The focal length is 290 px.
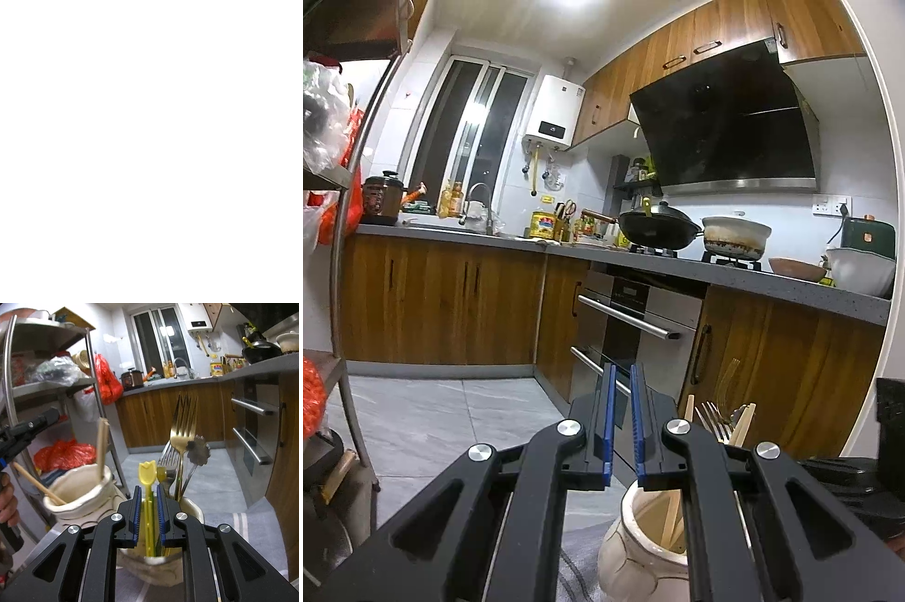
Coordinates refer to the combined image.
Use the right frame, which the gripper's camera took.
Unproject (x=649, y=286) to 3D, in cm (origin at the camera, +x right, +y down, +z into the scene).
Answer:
(13.2, -4.2, 82.0)

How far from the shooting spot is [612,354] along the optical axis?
0.960 metres

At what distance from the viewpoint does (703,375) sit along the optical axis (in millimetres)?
633

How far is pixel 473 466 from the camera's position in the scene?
0.063m

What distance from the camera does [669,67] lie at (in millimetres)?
1009

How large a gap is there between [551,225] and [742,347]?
4.978 feet

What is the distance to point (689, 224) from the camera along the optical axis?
1092 millimetres

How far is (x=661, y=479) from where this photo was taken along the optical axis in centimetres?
6.9

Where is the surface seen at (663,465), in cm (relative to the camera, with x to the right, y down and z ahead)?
(1.6, 4.7, 7.1)

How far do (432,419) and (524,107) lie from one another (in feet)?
7.245

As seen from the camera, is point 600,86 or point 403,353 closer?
point 403,353

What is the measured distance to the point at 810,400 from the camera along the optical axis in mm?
403

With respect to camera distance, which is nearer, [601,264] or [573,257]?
[601,264]

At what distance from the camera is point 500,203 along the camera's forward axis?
6.062 ft

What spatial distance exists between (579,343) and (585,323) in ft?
0.323

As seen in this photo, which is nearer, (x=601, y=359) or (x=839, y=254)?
(x=839, y=254)

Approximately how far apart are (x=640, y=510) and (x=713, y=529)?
0.127 metres
